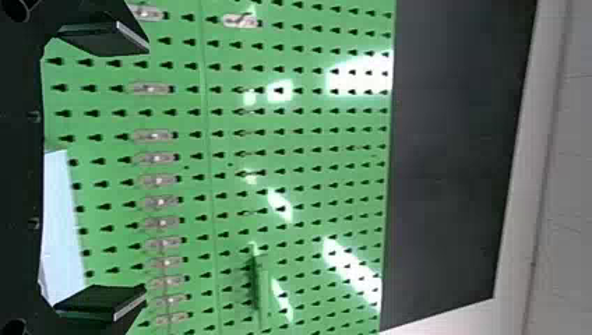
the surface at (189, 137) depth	676 mm
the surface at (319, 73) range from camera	770 mm
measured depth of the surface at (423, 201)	1022 mm
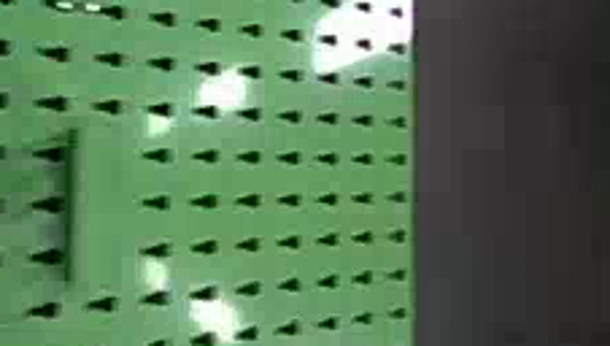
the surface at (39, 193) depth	605 mm
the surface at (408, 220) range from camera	767 mm
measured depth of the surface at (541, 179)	955 mm
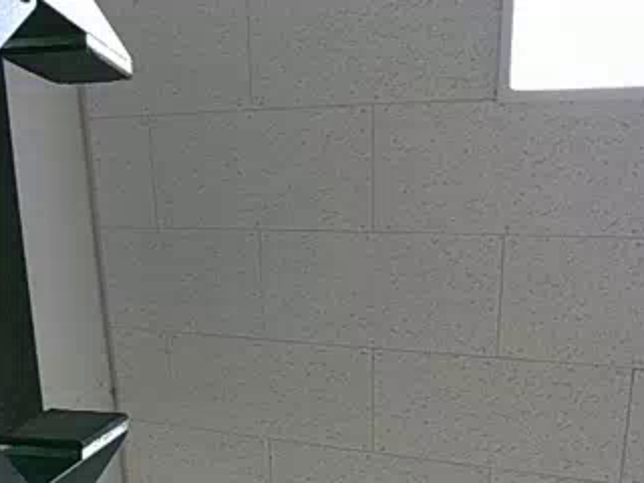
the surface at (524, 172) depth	926 mm
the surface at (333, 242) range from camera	1068 mm
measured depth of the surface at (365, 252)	1050 mm
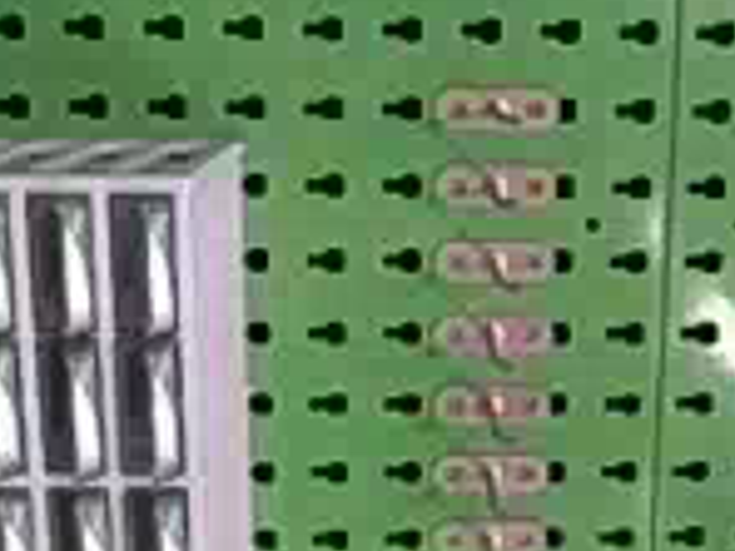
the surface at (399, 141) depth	684 mm
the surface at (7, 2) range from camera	675 mm
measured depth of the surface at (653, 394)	717 mm
